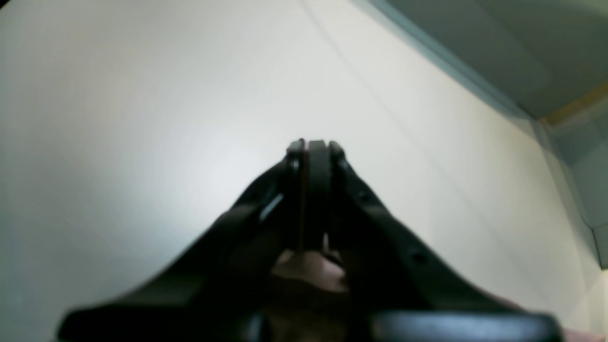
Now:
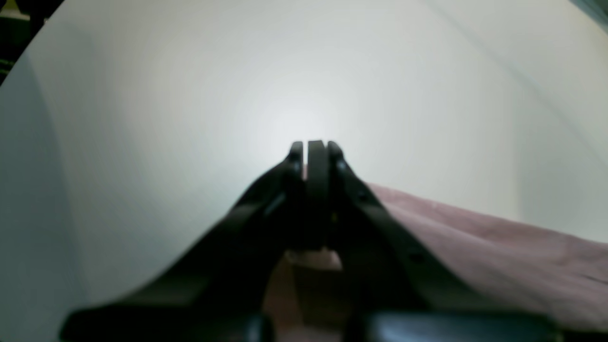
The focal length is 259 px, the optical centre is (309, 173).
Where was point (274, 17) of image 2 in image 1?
[224, 65]
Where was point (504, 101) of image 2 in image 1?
[426, 179]
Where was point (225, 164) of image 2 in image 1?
[138, 226]
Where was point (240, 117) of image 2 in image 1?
[167, 168]
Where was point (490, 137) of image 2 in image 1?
[415, 211]
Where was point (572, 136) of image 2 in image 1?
[476, 215]
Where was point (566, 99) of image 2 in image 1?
[470, 182]
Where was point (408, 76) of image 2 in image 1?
[349, 146]
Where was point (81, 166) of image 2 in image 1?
out of view
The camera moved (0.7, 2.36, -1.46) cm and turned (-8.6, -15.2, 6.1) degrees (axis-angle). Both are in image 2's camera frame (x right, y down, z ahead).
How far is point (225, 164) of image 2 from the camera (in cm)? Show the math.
In image 1: (138, 226)
Lens distortion: small
With the camera's turn undone = (138, 226) rotated by (8.6, 15.2, -6.1) degrees = (230, 194)
Disparity in y = 194 - 164 = 30 px
Pixels from centre = 194 - 173 = 21 px
Depth = (focal length × move down - pixels from centre × move ahead) / disparity = (259 × 2.36 - 21 × (-1.46)) / 30 = (611.24 - (-30.66)) / 30 = 641.9 / 30 = 21.4 cm
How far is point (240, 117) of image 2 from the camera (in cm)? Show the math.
In image 1: (167, 168)
Lens distortion: small
With the camera's turn undone = (167, 168) rotated by (8.6, 15.2, -6.1) degrees = (244, 141)
Disparity in y = 141 - 117 = 24 px
Pixels from centre = 141 - 173 = -32 px
Depth = (focal length × move down - pixels from centre × move ahead) / disparity = (259 × 2.36 - (-32) × (-1.46)) / 24 = (611.24 - 46.72) / 24 = 564.52 / 24 = 23.5 cm
